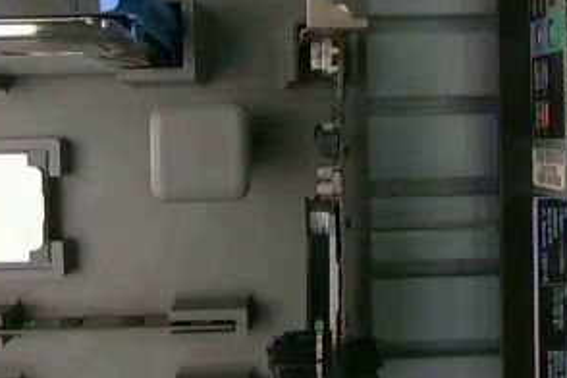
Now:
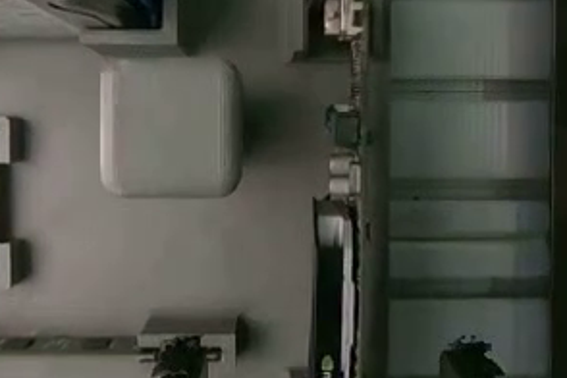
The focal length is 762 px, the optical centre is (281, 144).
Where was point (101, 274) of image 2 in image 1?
[135, 264]
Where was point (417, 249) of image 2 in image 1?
[394, 238]
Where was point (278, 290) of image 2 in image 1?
[280, 273]
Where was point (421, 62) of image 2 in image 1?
[393, 84]
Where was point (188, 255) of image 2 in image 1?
[206, 247]
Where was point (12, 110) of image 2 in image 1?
[60, 133]
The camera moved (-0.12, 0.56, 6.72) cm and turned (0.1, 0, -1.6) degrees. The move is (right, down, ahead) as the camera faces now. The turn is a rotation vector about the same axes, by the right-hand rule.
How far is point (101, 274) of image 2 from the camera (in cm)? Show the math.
Same point in image 1: (135, 264)
Lens distortion: small
With the camera's turn undone = (135, 264) rotated by (-0.1, 0, 1.6) degrees = (132, 261)
Disparity in x = 132 - 101 = 31 px
Pixels from centre = 132 - 281 = -149 px
Depth = (focal length * move right - pixels from centre * move ahead) / disparity = (762 * (-0.12) - (-149) * 6.72) / 31 = (-91.44 - (-1001.28)) / 31 = 909.84 / 31 = 29.3 cm
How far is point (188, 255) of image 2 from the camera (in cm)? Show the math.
Same point in image 1: (206, 247)
Lens distortion: small
With the camera's turn undone = (206, 247) rotated by (-0.1, 0, 1.6) degrees = (203, 246)
Disparity in x = 203 - 188 = 15 px
Pixels from centre = 203 - 281 = -78 px
Depth = (focal length * move right - pixels from centre * move ahead) / disparity = (762 * (-0.12) - (-78) * 6.72) / 15 = (-91.44 - (-524.16)) / 15 = 432.72 / 15 = 28.8 cm
